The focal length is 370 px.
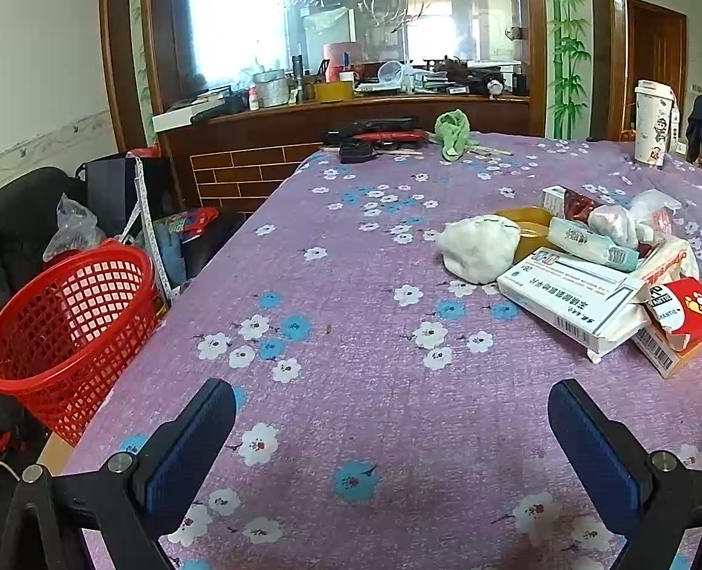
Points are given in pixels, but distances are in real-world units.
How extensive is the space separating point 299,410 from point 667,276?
30.0 cm

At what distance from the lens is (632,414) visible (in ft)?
0.510

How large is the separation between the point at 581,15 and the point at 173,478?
4.284 ft

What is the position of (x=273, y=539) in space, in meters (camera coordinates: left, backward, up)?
(0.039, -0.136, -0.115)

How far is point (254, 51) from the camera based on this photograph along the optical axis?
107.2 cm

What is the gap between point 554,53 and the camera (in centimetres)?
83.1

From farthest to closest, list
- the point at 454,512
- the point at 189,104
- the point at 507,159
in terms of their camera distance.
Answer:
the point at 189,104 → the point at 507,159 → the point at 454,512

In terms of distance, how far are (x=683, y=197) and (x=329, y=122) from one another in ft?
2.789

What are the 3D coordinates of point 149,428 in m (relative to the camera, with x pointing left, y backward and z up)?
(0.125, -0.189, -0.087)

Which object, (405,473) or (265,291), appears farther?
(265,291)

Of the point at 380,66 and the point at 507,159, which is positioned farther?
the point at 380,66

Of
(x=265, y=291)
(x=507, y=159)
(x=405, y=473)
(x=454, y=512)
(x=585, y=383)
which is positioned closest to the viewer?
(x=454, y=512)

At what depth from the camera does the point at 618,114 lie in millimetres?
766

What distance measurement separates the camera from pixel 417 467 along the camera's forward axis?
163 mm

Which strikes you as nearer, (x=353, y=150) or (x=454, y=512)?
(x=454, y=512)

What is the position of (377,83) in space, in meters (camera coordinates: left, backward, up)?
(-0.064, -0.933, 0.568)

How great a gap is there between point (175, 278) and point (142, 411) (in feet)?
2.545

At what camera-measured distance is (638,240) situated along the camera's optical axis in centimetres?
24.2

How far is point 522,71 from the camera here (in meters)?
0.817

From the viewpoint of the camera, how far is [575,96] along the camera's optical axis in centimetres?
88.9

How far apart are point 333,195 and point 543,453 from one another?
1.362ft

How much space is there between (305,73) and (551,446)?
116.6 centimetres

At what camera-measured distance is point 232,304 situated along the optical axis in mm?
295
